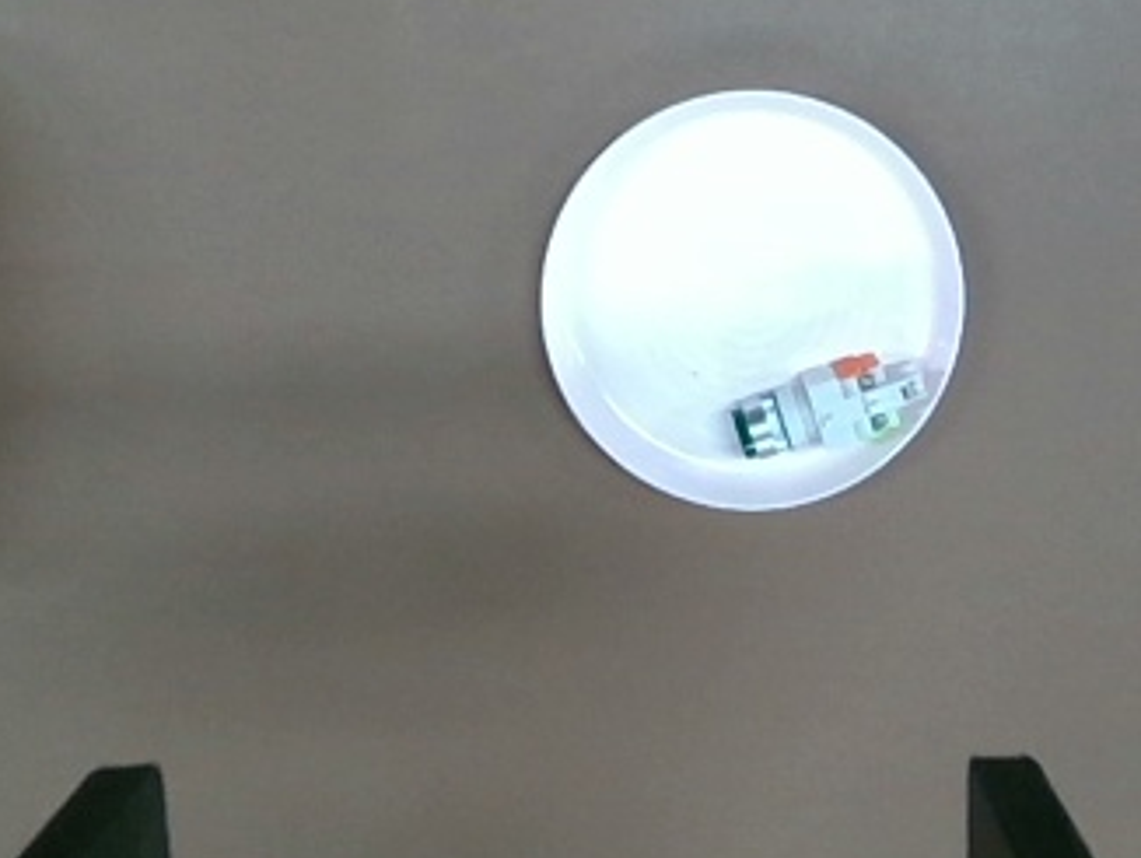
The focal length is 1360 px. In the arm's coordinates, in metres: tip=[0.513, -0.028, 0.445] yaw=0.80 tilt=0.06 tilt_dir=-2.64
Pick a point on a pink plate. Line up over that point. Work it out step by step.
Pink plate: at (705, 232)
Spot straight below the gripper: (681, 328)
Gap right in the picture ≈ 0.011 m
Gap up in the picture ≈ 0.042 m
Picture right, in the arm's axes = (cos(yaw), sin(yaw)) = (cos(0.80), sin(0.80)) = (0.697, 0.717)
Picture up, in the arm's axes = (-sin(yaw), cos(yaw)) = (-0.717, 0.697)
Move = gap right · picture right + gap up · picture up = 0.011 · (0.697, 0.717) + 0.042 · (-0.717, 0.697) = (-0.022, 0.037) m
Goal = tip + move = (0.513, -0.028) + (-0.022, 0.037) = (0.491, 0.009) m
Distance to move = √((-0.022)² + 0.037²) = 0.043 m
Lined up to begin with (within 0.02 m)? 0.043 ≥ 0.02, so no
